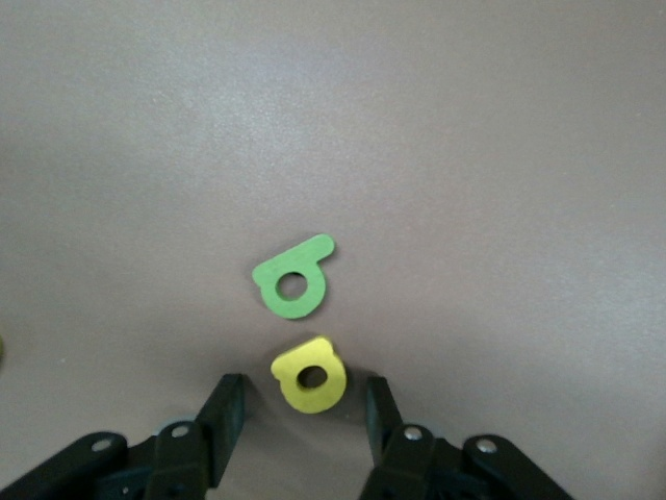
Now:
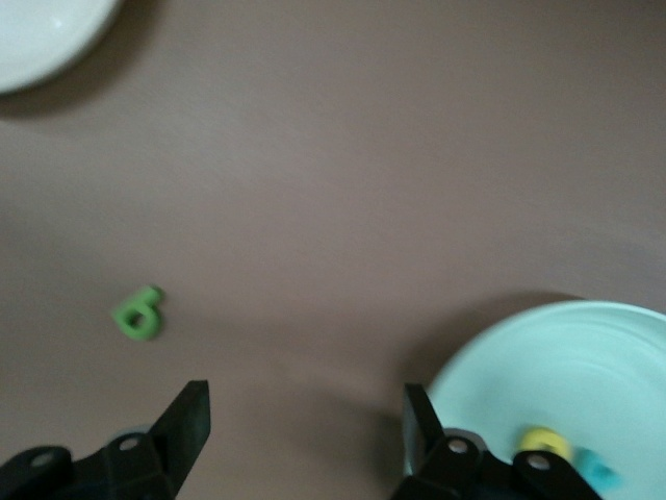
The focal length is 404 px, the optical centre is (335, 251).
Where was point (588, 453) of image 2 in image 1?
out of view
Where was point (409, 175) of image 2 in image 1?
out of view
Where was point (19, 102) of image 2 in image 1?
out of view
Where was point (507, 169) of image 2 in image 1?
out of view
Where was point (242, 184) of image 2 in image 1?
[496, 92]
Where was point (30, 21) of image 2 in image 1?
out of view
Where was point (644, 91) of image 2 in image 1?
out of view
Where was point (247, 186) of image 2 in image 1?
[502, 96]
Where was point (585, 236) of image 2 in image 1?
out of view
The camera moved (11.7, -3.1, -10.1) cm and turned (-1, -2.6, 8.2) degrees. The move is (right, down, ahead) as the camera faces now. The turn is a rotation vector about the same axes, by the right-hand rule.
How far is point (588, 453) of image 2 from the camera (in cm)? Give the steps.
Same point in image 1: out of view, so can't triangulate
Depth ≈ 23.8 cm
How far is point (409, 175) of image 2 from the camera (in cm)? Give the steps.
Same point in image 1: out of view, so can't triangulate
Depth ≈ 24.6 cm
